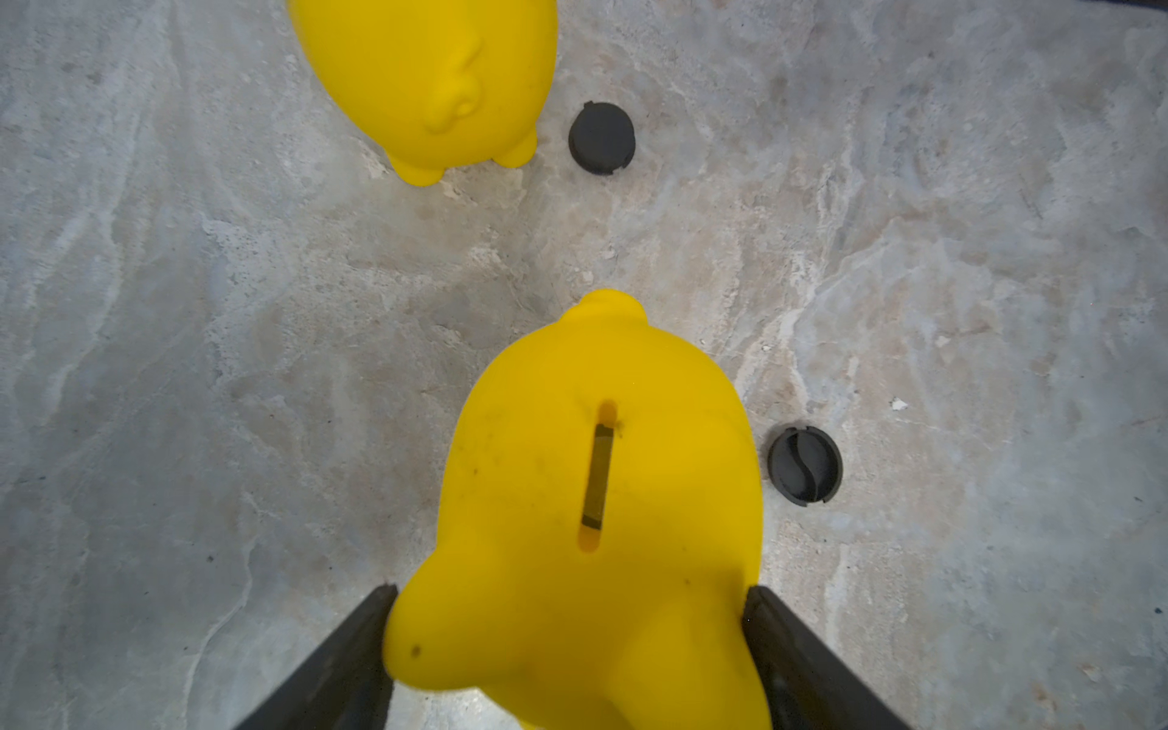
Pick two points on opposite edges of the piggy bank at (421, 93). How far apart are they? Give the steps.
Physical size ≈ 7.9 cm
Opposite edges: (328, 93), (547, 93)
Size in the image = 547 − 328 = 219 px
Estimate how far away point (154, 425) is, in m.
0.182
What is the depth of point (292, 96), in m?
0.206
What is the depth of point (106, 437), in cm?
18.0
